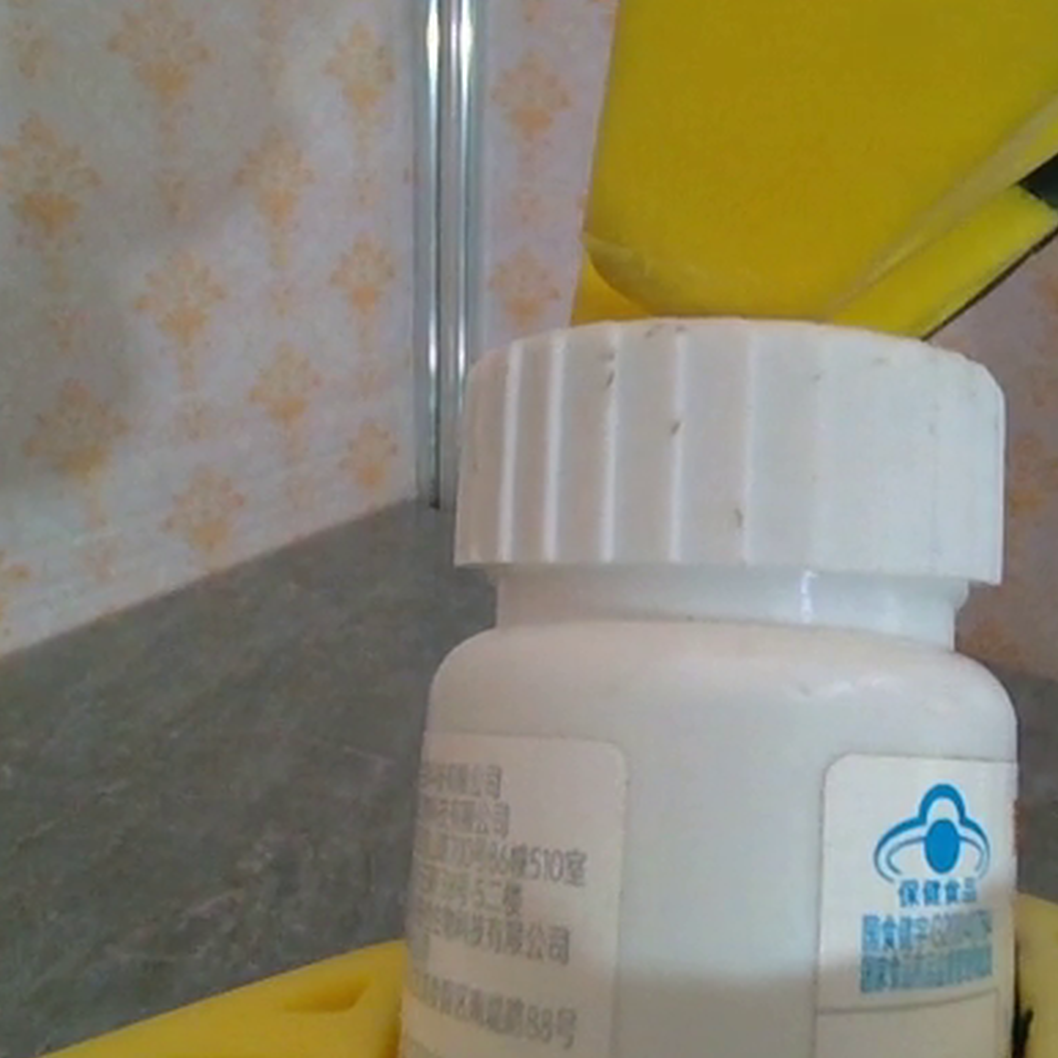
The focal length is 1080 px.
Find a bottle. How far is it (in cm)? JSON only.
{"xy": [712, 925], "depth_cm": 5.9}
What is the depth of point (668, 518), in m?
0.07
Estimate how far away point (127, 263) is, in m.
0.55
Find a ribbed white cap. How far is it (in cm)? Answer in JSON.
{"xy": [796, 446], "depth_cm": 6.5}
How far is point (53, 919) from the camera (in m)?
0.37
